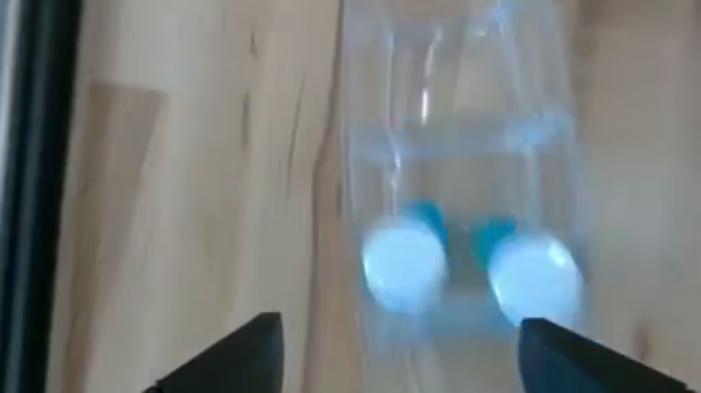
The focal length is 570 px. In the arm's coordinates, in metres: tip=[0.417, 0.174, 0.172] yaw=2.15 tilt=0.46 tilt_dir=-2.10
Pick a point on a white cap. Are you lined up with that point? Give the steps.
White cap: pixel (403, 246)
Where the gripper would land: (451, 299)
Offset right in the picture ~ -0.011 m
Offset up in the picture ~ 0.022 m
Picture right, in the arm's axes = (cos(yaw), sin(yaw)) = (cos(2.15), sin(2.15)) = (-0.547, 0.837)
Picture up, in the arm's axes = (-sin(yaw), cos(yaw)) = (-0.837, -0.547)
Move = offset right * picture right + offset up * picture up = -0.011 * (-0.547, 0.837) + 0.022 * (-0.837, -0.547) = (-0.012, -0.021) m
New position = tip + move = (0.417, 0.174) + (-0.012, -0.021) = (0.405, 0.153) m
Distance to move = sqrt((-0.012)**2 + (-0.021)**2) = 0.024 m
Lined up (within 0.02 m)? 0.024 >= 0.02, so no
